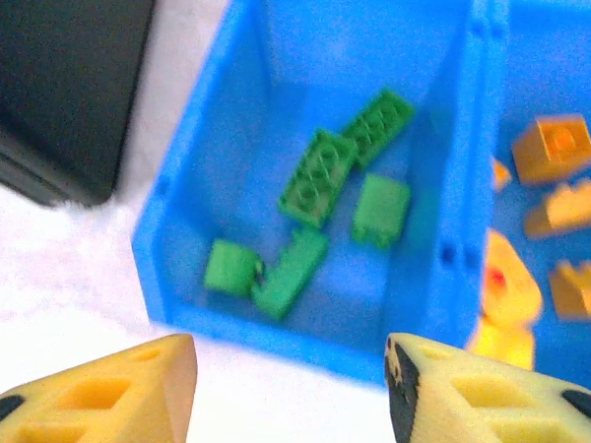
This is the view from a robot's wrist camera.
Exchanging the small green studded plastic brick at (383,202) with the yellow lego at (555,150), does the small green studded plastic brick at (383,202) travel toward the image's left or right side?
Right
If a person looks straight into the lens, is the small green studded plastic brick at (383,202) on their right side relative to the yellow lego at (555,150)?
Yes
